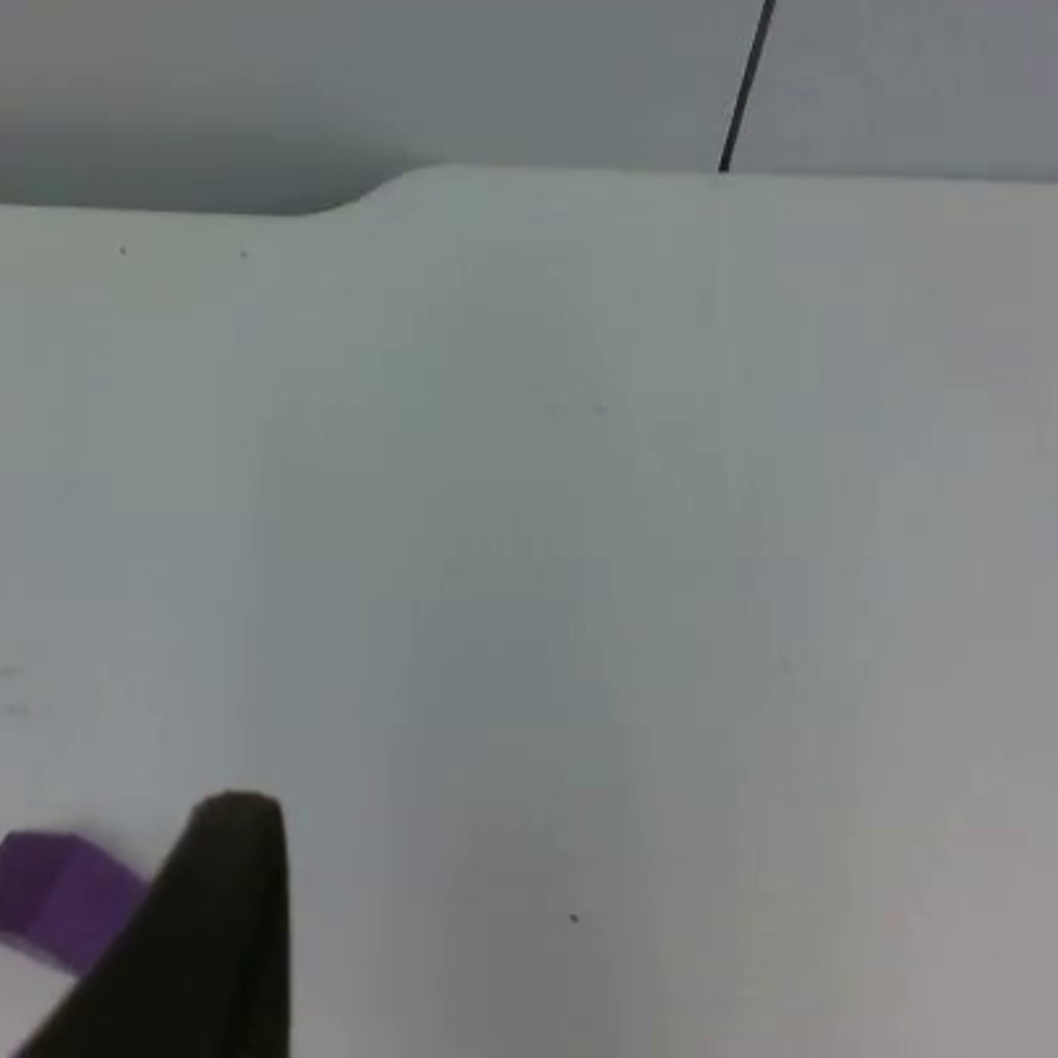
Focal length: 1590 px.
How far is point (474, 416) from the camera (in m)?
0.53
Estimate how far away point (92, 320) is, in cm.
55.8
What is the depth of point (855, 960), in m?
0.44
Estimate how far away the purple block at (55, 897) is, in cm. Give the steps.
Real size: about 3.1 cm
Edges: (29, 949), (84, 840)
Size in the image = sqrt((84 - 29)^2 + (949 - 840)^2) = 122 px
Depth = focal length * real size / size in the image = 1590 * 3.1 / 122 = 40.4 cm
